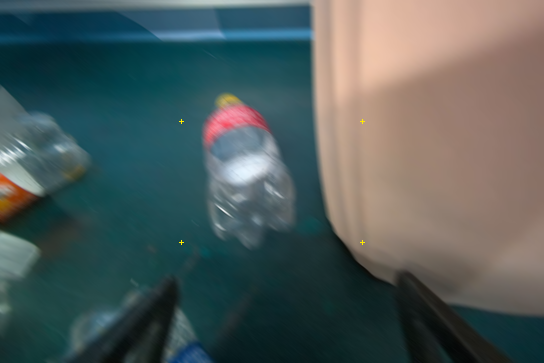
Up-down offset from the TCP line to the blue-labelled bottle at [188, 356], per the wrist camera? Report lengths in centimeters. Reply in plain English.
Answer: Approximately 3.5 cm down.
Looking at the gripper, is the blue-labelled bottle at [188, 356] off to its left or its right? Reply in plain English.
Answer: Pretty sure it's left.
